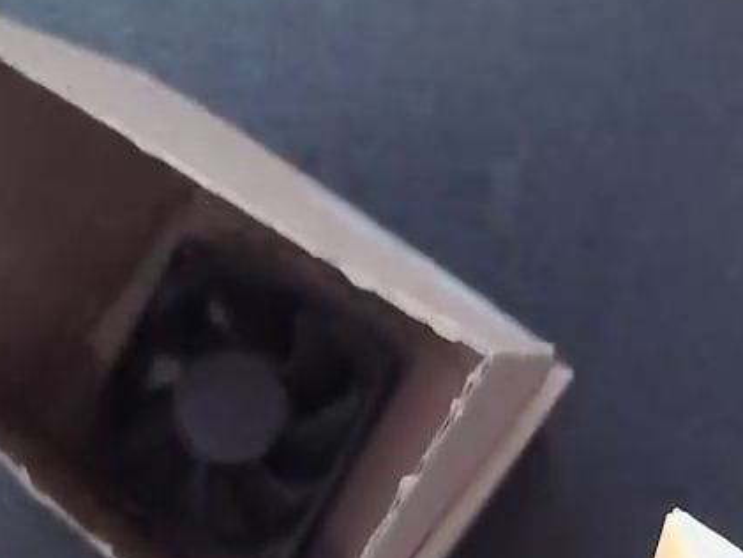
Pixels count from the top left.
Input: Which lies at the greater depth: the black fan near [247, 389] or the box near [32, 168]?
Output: the black fan
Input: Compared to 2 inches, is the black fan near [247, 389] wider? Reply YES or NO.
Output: YES
